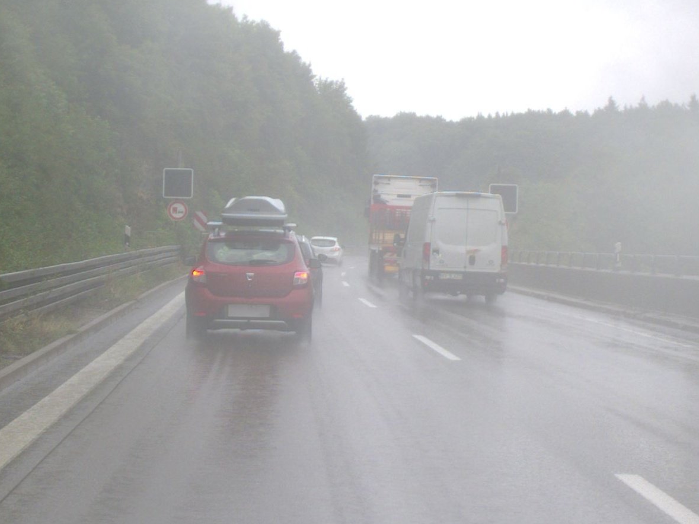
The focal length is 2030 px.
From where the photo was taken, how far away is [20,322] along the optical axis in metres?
22.1

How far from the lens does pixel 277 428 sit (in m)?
26.2

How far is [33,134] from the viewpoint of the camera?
39.3 m

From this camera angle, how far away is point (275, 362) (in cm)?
2630

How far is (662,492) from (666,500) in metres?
0.41

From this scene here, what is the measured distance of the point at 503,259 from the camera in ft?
149

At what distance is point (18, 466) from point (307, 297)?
13.9 m

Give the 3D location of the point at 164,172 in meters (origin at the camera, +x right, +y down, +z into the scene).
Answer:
(-6.79, -3.28, 74.59)

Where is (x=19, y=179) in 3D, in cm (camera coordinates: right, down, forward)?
(-589, -146, 3629)

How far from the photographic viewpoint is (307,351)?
86.1 ft

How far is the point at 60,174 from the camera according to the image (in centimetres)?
4262

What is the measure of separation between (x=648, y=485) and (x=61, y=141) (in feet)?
103

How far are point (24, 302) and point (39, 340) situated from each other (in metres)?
3.66

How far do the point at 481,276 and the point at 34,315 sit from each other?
24.1m

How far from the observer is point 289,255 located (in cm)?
2644

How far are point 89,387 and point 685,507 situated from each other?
334 inches

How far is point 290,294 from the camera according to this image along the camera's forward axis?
2626cm

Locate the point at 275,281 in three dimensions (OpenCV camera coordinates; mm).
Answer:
(-947, 248, 26202)
